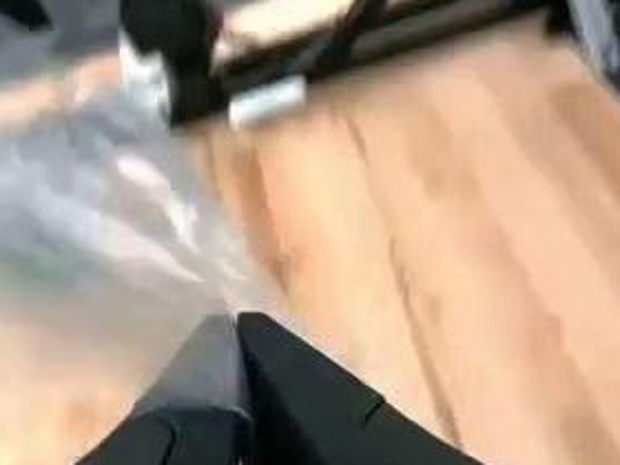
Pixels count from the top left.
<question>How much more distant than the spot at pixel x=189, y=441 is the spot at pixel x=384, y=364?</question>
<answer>50.3 centimetres</answer>
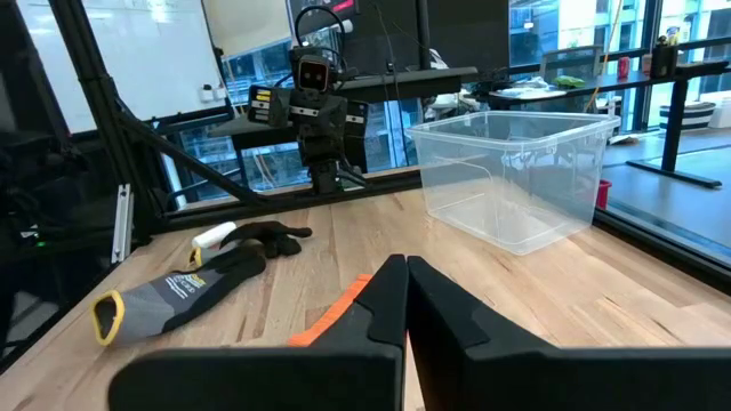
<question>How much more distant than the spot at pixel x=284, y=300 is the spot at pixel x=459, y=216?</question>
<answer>11.1 centimetres</answer>
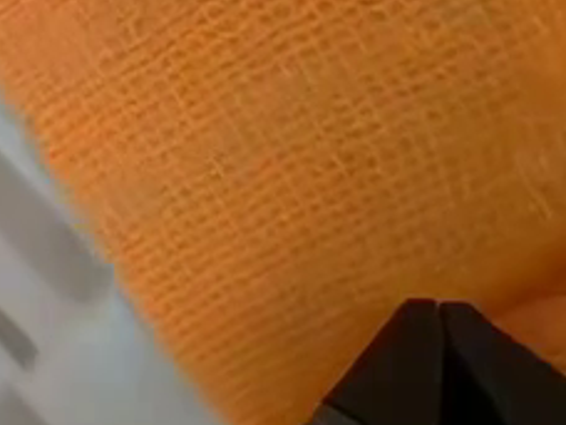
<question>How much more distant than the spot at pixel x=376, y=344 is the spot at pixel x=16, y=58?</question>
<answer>2.7 centimetres</answer>
